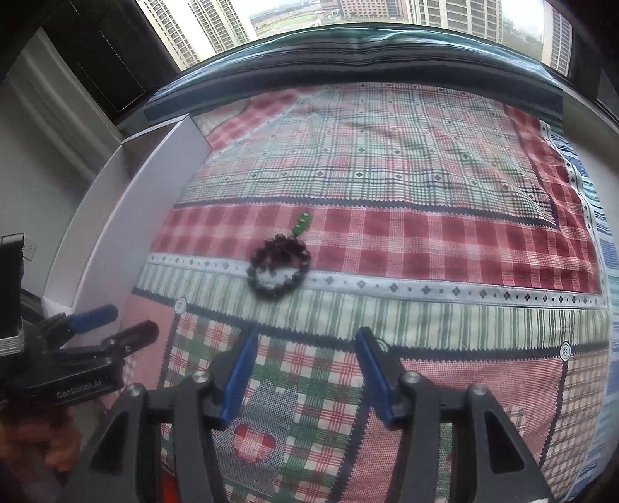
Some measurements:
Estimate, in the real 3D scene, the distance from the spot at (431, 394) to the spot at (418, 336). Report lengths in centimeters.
Approx. 14.4 centimetres

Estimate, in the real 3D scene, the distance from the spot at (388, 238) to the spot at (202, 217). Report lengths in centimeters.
Approx. 26.6 centimetres

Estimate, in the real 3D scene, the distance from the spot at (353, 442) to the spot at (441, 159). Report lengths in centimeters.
Approx. 34.8 centimetres

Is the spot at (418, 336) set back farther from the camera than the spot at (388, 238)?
No

